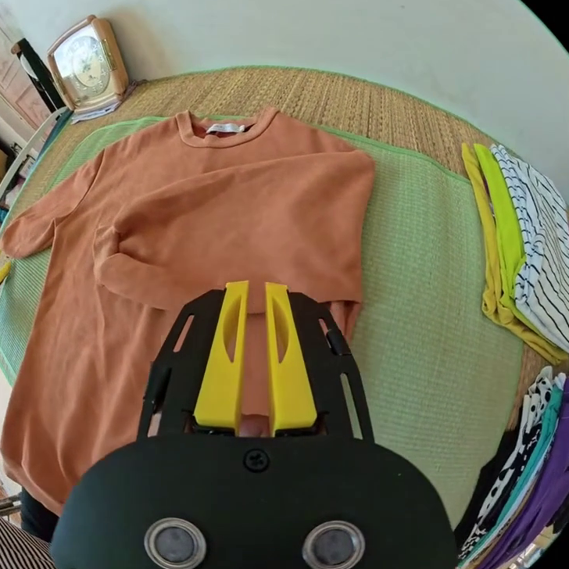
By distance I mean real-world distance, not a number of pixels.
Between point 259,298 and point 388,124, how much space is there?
1.460 feet

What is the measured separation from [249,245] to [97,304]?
266 mm

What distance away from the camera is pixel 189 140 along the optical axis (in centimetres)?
34.4

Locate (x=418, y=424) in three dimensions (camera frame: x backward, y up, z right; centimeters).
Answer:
(-21.8, -17.5, 17.8)

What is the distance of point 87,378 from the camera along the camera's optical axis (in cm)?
22.4

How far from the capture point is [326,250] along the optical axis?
0.258m

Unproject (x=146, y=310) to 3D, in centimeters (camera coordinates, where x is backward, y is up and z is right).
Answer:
(-25.5, -3.5, -18.5)

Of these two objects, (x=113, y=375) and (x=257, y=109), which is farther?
(x=257, y=109)

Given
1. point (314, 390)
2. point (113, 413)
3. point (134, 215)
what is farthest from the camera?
point (134, 215)

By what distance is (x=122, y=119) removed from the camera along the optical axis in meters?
0.409

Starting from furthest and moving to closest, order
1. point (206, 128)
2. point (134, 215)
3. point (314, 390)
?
point (206, 128) → point (134, 215) → point (314, 390)

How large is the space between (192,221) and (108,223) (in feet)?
0.620

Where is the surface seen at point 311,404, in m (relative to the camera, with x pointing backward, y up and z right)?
(-0.064, -0.038, 0.009)

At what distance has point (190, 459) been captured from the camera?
0.131ft

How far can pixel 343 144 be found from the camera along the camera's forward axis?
0.323 m

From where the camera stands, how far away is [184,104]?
0.398 meters

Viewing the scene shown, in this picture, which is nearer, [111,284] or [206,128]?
[111,284]

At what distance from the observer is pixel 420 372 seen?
0.239 meters

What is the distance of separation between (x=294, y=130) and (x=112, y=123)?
22.23 inches

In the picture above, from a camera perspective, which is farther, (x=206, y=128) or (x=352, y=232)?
(x=206, y=128)

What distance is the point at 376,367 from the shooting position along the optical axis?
0.796 feet

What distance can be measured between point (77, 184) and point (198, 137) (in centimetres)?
31.7

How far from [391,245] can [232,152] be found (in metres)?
0.301
